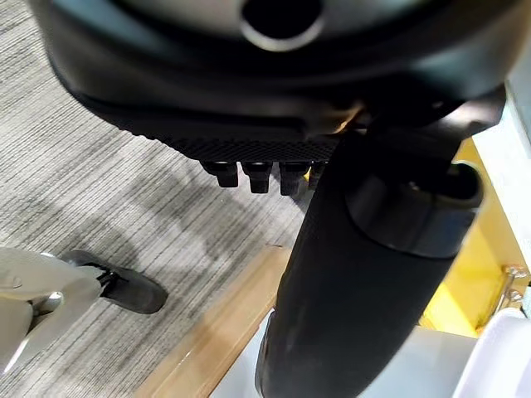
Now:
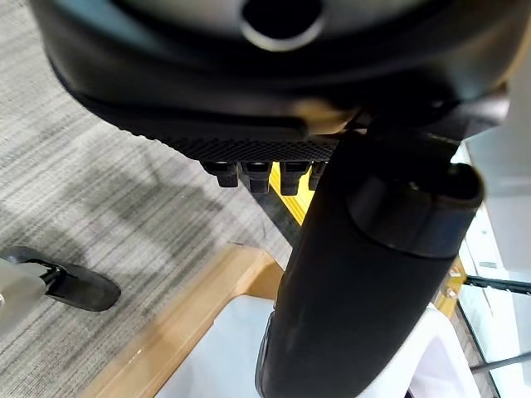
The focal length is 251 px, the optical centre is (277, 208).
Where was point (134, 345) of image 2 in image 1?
[183, 347]
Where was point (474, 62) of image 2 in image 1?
on the gripper
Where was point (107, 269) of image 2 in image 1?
[155, 273]
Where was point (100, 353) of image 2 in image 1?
[151, 354]
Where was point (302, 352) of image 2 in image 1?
on the gripper
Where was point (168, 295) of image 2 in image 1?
[211, 298]
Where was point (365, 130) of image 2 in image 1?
on the gripper
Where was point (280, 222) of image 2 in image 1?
hidden
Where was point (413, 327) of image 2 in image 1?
on the gripper
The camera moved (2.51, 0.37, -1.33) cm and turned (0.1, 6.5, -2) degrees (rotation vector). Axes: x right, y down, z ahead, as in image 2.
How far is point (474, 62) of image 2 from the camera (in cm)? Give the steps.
Same point in image 1: it moves with the camera, so can't triangulate
Estimated depth ≈ 4.3 cm
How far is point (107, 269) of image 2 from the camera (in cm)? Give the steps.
Same point in image 1: (155, 273)
Lens distortion: small
With the camera's turn undone = (155, 273) rotated by (-0.1, -6.5, 2) degrees = (115, 273)
Parallax in x = 115 - 107 = 8 px, too small to triangulate
Estimated depth ≈ 51.2 cm
